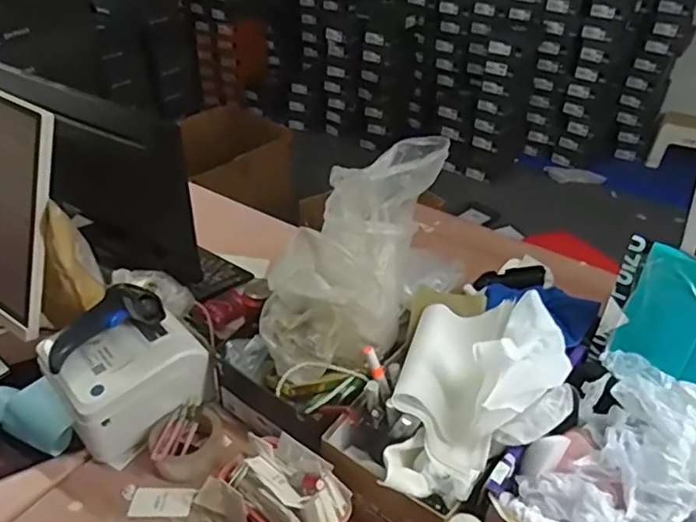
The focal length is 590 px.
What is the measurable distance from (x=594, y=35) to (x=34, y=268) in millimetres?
2532

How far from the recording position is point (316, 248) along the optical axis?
0.836 metres

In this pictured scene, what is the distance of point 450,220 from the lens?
134.0 cm

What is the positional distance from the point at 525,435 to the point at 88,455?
598 mm

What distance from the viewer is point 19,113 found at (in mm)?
1225

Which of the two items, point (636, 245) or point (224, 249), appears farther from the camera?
point (224, 249)

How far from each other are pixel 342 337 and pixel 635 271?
1.252 ft

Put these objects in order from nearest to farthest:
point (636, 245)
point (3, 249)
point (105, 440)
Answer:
point (636, 245), point (105, 440), point (3, 249)

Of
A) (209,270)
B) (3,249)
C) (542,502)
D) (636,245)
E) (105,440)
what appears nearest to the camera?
(542,502)

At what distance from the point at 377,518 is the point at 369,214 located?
0.393 m

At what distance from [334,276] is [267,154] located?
1405 millimetres

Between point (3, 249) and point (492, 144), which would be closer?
point (3, 249)

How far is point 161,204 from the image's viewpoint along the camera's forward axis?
3.763 ft

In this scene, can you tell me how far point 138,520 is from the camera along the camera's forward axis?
756 millimetres

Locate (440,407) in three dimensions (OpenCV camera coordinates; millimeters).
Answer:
(117, 186, 750)

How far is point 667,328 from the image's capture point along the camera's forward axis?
0.736m

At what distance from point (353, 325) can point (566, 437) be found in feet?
0.962

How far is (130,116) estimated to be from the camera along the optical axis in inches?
38.43

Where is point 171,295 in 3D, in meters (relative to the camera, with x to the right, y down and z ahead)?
(-0.302, 0.059, 1.014)

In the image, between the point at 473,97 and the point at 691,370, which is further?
the point at 473,97

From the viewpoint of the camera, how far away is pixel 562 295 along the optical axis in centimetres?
89.7

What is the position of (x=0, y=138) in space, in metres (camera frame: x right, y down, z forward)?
(-0.722, -0.254, 1.235)

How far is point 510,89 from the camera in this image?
8.539 ft
